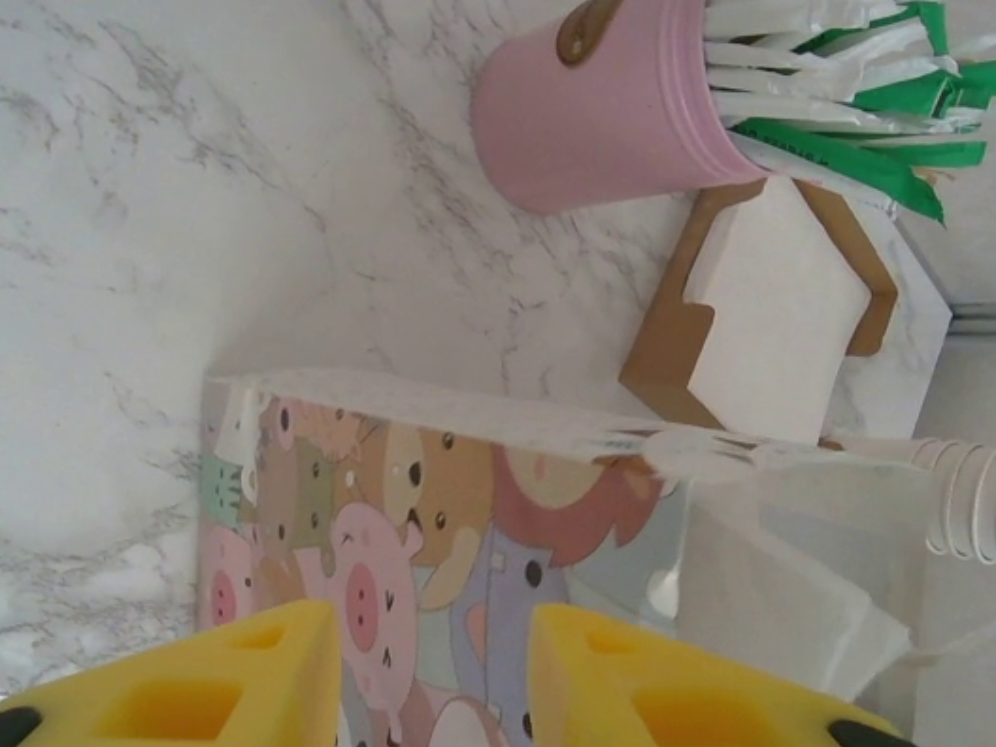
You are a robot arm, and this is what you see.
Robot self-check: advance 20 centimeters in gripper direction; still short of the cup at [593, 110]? yes
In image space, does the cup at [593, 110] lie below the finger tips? no
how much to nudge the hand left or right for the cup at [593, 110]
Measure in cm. right 7 centimeters
